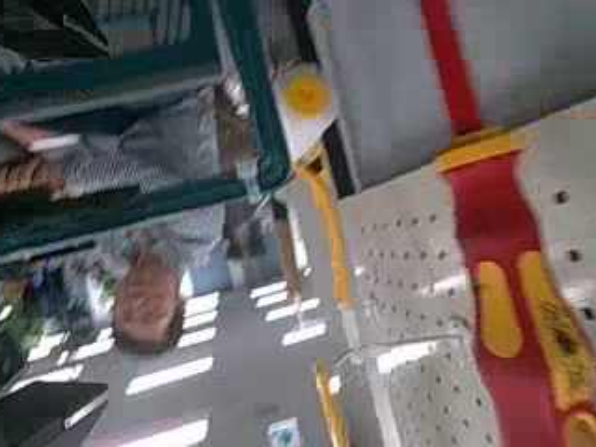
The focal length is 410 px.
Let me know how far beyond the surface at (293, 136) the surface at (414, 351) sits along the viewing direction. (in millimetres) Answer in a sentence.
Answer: The additional distance from the camera to the surface at (414, 351), beyond the surface at (293, 136), is 133 millimetres.
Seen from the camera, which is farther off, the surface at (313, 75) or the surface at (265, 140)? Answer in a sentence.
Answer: Seen from the camera, of the surface at (313, 75) and the surface at (265, 140) the further one is the surface at (313, 75).
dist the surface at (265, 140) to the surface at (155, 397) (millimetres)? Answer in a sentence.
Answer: The straight-line distance between the surface at (265, 140) and the surface at (155, 397) is 4028 millimetres.
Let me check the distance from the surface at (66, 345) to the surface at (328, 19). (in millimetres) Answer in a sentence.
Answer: distance from the surface at (66, 345) to the surface at (328, 19) is roughly 4512 millimetres
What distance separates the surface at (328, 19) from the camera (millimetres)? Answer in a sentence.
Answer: The surface at (328, 19) has a depth from the camera of 478 millimetres.
